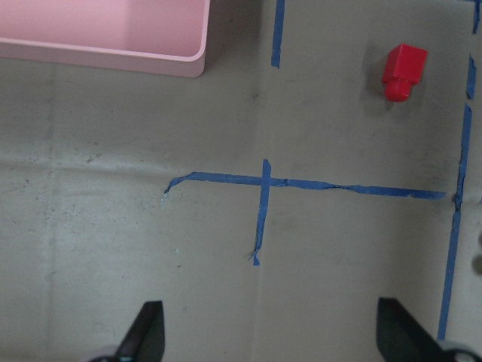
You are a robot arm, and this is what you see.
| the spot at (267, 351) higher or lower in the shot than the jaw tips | Lower |
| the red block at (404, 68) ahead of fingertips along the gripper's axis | 24.1 centimetres |
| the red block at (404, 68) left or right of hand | Right |
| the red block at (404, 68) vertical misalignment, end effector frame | Up: 15.5 centimetres |
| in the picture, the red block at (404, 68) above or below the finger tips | Above |
